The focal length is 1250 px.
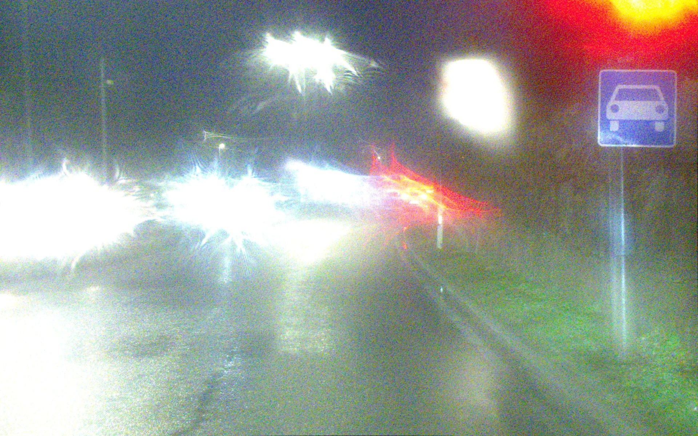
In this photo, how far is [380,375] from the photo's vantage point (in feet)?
33.9

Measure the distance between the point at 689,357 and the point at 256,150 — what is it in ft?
203

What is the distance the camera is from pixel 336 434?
7.98 meters

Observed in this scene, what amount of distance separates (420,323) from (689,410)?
22.9 ft

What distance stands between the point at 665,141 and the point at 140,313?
311 inches

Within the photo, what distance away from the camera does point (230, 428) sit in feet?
26.5

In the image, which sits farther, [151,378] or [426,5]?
[426,5]

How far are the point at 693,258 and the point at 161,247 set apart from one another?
892 inches

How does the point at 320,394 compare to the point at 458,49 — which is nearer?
the point at 320,394

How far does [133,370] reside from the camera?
10.6m

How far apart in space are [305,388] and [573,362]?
7.32 ft

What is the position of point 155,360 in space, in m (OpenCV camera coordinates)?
(-1.73, 1.32, 11.24)

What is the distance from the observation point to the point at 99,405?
888 cm

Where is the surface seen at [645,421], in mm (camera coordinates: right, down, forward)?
(1836, 1272, 7668)

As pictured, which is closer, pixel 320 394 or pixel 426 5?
pixel 320 394

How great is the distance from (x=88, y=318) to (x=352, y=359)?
455 centimetres

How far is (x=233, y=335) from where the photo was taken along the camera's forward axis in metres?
13.1

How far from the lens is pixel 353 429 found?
8.06 meters

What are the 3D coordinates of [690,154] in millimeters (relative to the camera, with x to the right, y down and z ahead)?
(3228, -551, 11689)

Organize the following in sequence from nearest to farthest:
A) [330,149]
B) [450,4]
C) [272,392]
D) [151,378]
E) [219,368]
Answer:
[272,392] < [151,378] < [219,368] < [450,4] < [330,149]

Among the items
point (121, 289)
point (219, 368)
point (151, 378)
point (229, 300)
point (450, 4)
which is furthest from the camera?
point (450, 4)

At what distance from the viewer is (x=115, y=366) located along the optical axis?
10.9 meters

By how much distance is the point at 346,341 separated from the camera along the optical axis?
1294 cm
